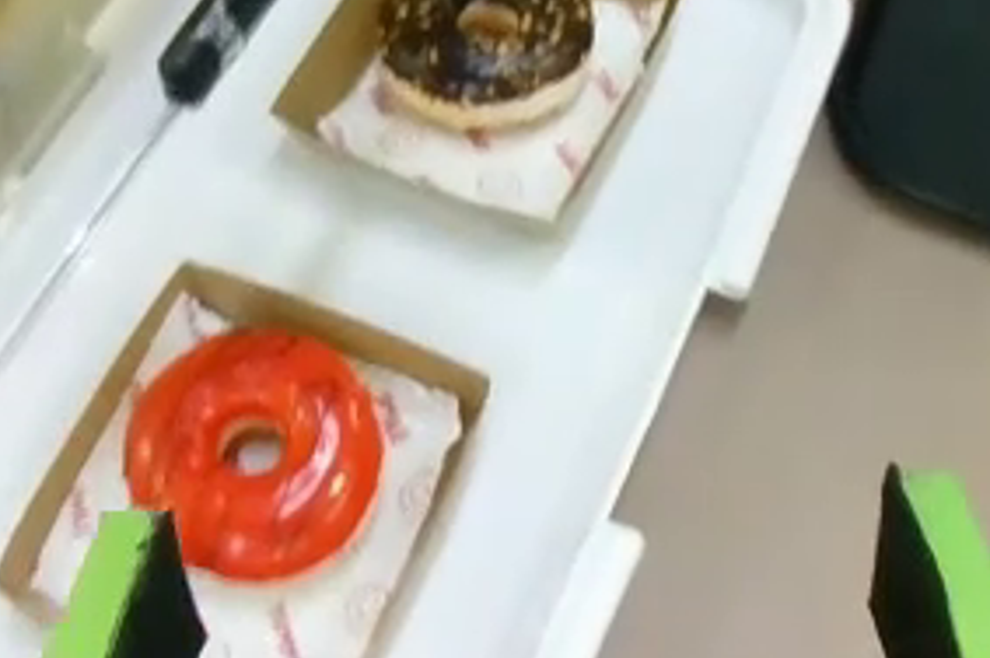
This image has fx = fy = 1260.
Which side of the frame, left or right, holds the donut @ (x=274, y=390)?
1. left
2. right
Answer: 1. left
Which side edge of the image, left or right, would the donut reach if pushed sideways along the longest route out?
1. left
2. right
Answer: 2. right
